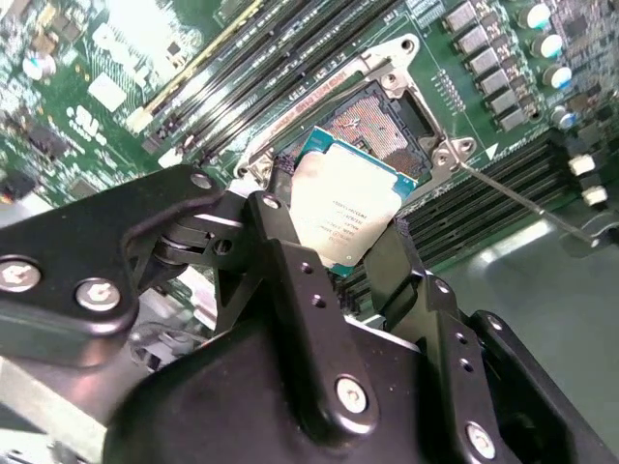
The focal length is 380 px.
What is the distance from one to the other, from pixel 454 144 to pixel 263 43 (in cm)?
9.8

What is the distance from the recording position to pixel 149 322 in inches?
10.81

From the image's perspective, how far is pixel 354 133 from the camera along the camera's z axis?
0.18 meters

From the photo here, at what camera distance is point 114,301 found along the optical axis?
2.46 inches

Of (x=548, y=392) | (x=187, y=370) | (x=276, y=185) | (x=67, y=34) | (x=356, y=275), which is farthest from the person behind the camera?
(x=356, y=275)

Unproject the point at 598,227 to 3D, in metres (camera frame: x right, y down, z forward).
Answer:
(0.140, -0.001, 0.183)

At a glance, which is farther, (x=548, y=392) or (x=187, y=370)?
(x=548, y=392)

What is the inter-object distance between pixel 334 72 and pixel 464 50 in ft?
0.17

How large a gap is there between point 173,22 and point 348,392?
6.16 inches

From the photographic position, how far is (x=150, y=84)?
6.63 inches

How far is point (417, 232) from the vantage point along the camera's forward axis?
8.24 inches

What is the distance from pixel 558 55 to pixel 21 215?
11.35 inches

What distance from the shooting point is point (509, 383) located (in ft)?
0.33

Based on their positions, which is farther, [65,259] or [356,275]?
[356,275]

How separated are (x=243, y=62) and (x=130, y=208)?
101mm

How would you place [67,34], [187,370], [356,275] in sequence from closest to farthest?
1. [187,370]
2. [67,34]
3. [356,275]

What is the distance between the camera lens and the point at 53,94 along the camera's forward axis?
0.561 feet

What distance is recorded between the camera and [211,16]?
0.503ft

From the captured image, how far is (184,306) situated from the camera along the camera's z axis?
0.874 feet

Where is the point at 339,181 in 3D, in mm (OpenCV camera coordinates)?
(12, -18, 145)

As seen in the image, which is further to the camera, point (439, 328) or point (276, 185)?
point (276, 185)

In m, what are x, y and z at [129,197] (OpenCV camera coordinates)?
(-0.040, -0.007, 0.086)

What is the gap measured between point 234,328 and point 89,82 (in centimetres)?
15.0
